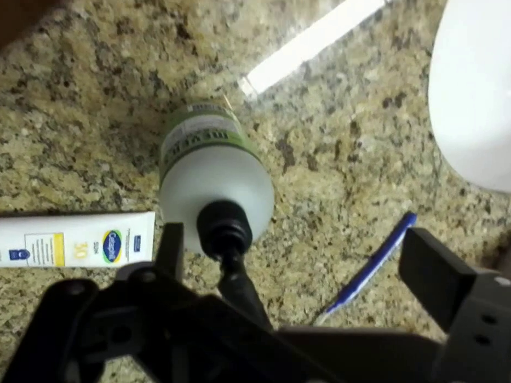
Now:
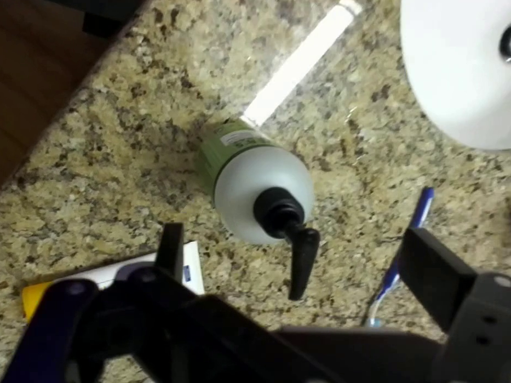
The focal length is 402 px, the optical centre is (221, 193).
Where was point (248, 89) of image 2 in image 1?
[252, 58]
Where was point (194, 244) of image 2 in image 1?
[152, 214]
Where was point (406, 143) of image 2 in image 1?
[403, 161]
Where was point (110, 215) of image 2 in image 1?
[65, 162]
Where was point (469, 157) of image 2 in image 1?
[462, 191]
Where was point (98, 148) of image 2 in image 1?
[65, 83]
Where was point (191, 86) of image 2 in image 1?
[188, 37]
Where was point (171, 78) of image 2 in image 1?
[166, 22]
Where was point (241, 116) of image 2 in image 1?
[236, 88]
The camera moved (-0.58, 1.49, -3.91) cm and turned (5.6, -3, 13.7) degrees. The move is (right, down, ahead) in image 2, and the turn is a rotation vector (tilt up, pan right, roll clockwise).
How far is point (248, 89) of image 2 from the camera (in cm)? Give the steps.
Match in image 1: (252, 58)
Lens distortion: small
Without the rotation = (252, 58) rotated by (-5.6, 3, -13.7) degrees = (244, 94)
Parallax in y = 94 - 89 = 5 px, too small to triangulate
Depth by eye ≈ 35.4 cm
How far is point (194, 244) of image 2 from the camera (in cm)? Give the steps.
Match in image 1: (152, 214)
Lens distortion: small
Without the rotation = (152, 214) rotated by (-5.6, 3, -13.7) degrees = (184, 266)
Parallax in y = 266 - 244 = 22 px
Pixels from centre = 266 - 193 = 73 px
Depth = (focal length * move down - pixels from centre * move ahead) / parallax = (402 * 1.49 - 73 * (-3.91)) / 22 = (598.98 - (-285.43)) / 22 = 884.41 / 22 = 40.2 cm
